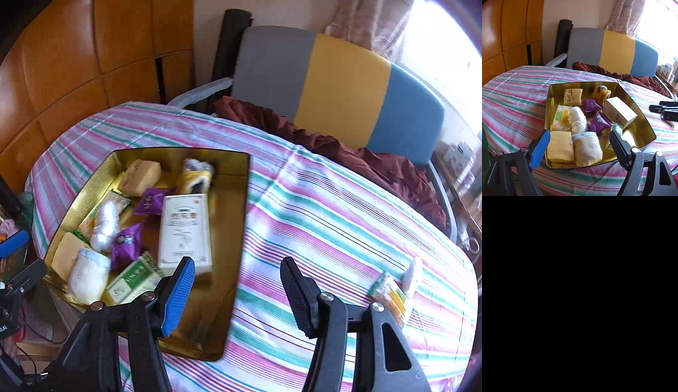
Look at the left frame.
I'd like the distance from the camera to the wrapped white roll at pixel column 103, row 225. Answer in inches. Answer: I'd estimate 8.1 in.
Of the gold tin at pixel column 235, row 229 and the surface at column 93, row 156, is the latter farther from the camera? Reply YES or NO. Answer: YES
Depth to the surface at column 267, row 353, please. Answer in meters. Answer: Roughly 0.161 m.
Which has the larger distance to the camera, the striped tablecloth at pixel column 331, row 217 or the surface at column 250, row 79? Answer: The surface at column 250, row 79 is deeper.
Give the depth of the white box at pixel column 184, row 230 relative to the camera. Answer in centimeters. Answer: 19.3 cm.
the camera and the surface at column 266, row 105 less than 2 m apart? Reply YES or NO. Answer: YES
